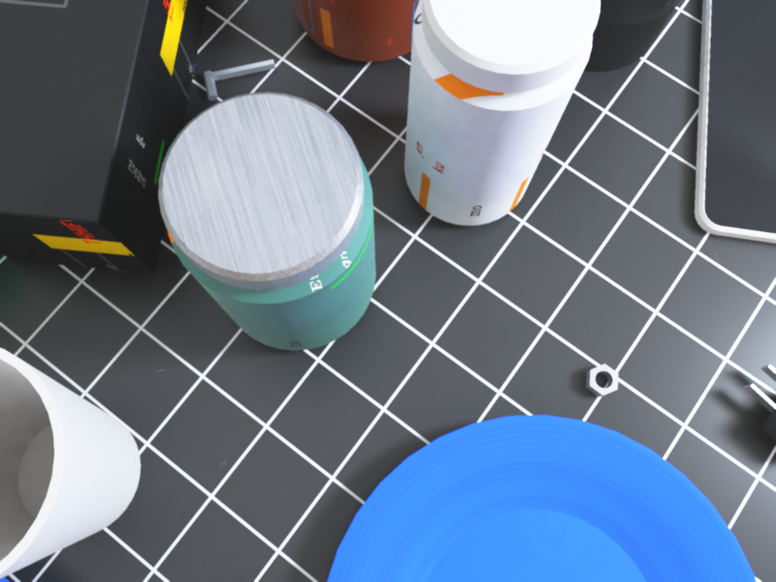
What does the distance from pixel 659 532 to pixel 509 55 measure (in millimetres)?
212

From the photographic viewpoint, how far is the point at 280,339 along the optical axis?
0.304 metres

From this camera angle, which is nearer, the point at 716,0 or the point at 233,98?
the point at 233,98

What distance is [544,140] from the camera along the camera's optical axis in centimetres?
27.9

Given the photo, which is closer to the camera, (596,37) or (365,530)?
(365,530)

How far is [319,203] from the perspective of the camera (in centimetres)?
23.3

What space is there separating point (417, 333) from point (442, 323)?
13mm

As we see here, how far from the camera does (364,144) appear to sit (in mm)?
364

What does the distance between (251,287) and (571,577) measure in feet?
0.624

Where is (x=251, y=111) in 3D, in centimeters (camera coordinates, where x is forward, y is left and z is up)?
(24.2, 4.7, 6.2)

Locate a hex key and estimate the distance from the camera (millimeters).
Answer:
(233, 73), 370 millimeters

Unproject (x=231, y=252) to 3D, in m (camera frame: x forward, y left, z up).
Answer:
(0.228, 0.051, 0.012)

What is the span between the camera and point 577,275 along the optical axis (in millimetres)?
346

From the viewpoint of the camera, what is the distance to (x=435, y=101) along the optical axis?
25.4 cm

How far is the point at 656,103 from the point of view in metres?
0.371

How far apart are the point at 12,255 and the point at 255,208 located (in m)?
0.172

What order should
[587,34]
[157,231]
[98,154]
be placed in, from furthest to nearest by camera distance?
[157,231] > [98,154] > [587,34]

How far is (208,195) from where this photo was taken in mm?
234

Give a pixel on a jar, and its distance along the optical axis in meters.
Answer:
[273, 217], 0.232 meters
